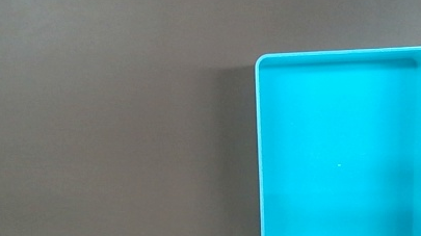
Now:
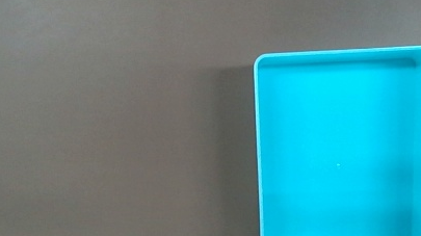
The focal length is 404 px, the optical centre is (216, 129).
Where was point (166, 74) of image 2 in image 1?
[167, 74]
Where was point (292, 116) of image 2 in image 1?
[293, 117]
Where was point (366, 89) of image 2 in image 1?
[367, 90]
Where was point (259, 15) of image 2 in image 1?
[260, 15]
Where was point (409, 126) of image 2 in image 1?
[409, 126]
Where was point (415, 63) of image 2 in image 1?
[416, 64]
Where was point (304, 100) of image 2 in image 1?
[305, 100]
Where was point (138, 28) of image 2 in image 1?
[139, 28]
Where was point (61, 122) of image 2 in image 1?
[62, 121]
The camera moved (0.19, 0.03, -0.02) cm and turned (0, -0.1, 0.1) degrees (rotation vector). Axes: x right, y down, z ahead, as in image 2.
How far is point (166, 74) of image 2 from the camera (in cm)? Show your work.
Same point in image 1: (167, 74)
Lens distortion: small
Without the rotation = (167, 74) rotated by (0, 0.1, -0.1) degrees = (168, 74)
Shift in x = 168 − 166 = 2 px, too small to triangulate
Depth ≈ 56.6 cm
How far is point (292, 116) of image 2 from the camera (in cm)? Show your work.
Same point in image 1: (293, 117)
Lens distortion: small
Without the rotation = (293, 117) rotated by (0, 0.1, -0.1) degrees = (294, 117)
Shift in x = 294 − 292 = 2 px, too small to triangulate
Depth ≈ 57.0 cm
